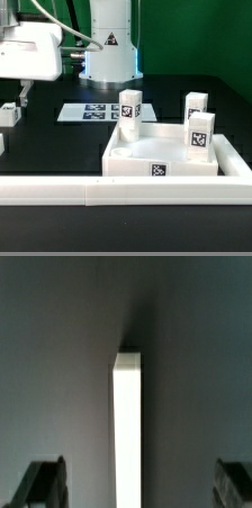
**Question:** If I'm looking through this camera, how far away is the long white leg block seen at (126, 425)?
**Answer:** 5.4 inches

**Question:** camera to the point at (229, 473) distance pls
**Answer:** 2.9 inches

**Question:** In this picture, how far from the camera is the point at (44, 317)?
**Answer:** 6.2 inches

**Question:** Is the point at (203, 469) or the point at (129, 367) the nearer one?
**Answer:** the point at (129, 367)

